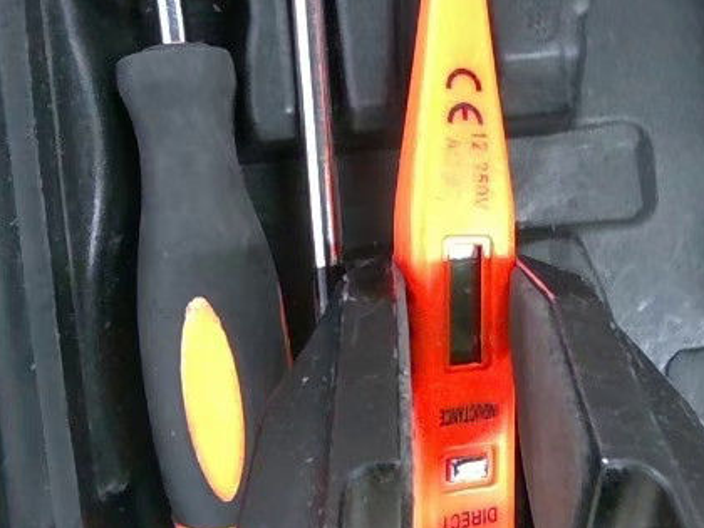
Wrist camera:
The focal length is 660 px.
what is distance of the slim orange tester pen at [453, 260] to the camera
3.6 inches
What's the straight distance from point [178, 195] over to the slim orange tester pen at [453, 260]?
1.7 inches
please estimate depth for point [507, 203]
3.6 inches
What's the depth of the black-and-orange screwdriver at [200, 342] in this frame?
4.0 inches
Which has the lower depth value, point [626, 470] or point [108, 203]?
Point [626, 470]
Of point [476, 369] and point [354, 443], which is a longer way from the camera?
Point [476, 369]
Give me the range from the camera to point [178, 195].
4.1 inches
